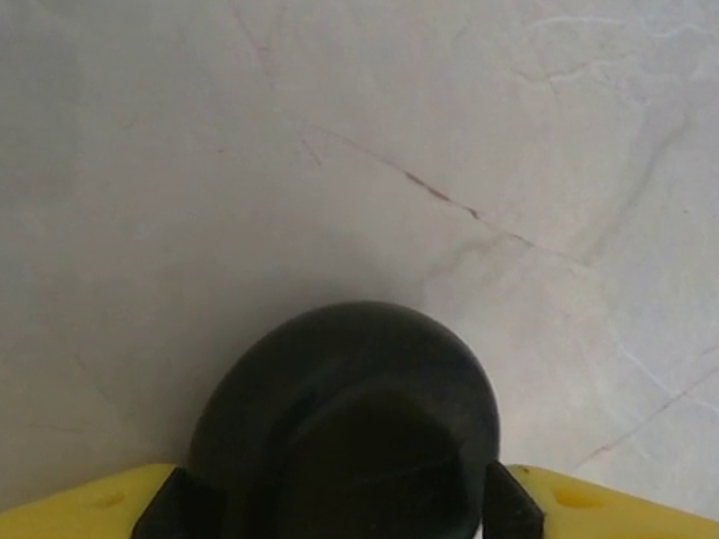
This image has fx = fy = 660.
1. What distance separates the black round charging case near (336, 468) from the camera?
7.8 centimeters
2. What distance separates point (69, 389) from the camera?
8.3 centimeters
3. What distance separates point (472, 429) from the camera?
9.0 centimeters
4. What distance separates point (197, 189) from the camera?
8.7 centimeters
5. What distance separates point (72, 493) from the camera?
7.6 centimeters
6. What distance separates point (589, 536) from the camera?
6.9 centimeters
